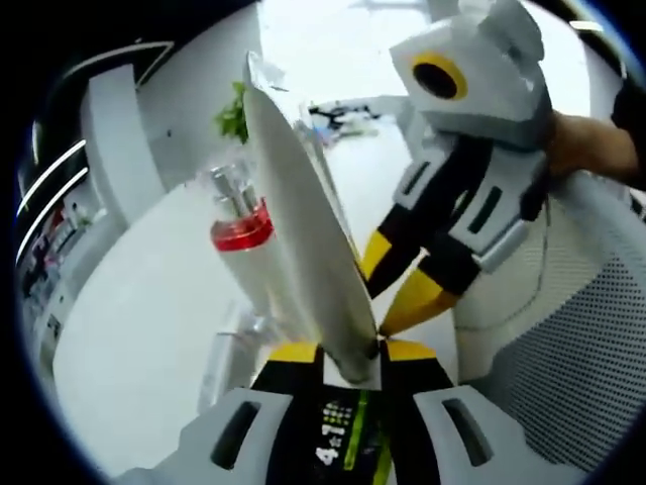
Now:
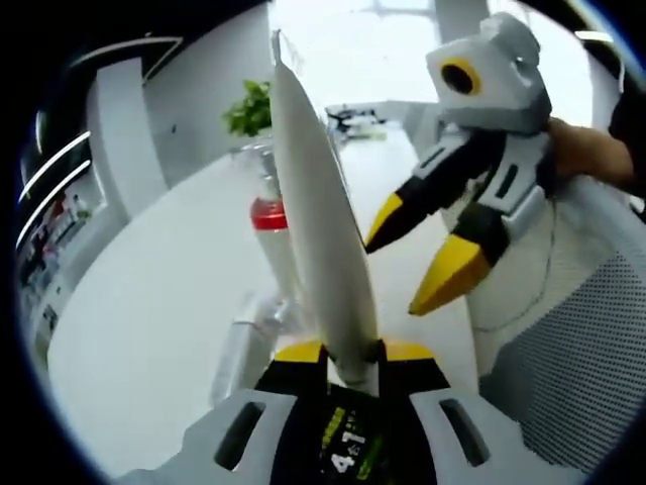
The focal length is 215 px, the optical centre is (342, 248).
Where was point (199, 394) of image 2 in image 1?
[190, 401]
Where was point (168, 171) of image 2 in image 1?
[165, 175]
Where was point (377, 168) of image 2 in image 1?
[367, 165]
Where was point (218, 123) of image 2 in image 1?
[211, 126]
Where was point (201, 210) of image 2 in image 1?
[193, 216]
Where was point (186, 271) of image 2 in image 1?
[178, 279]
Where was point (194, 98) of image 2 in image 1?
[187, 102]
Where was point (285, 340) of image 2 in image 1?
[266, 347]
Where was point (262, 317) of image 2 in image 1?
[243, 328]
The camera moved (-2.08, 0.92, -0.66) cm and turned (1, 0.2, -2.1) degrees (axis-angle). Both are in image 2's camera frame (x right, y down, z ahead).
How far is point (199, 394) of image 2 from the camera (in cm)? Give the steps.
In image 1: (190, 401)
Lens distortion: too large to triangulate
Depth by eye ≈ 13.5 cm
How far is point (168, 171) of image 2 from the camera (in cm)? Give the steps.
In image 1: (165, 175)
Lens distortion: too large to triangulate
Depth by eye ≈ 217.3 cm
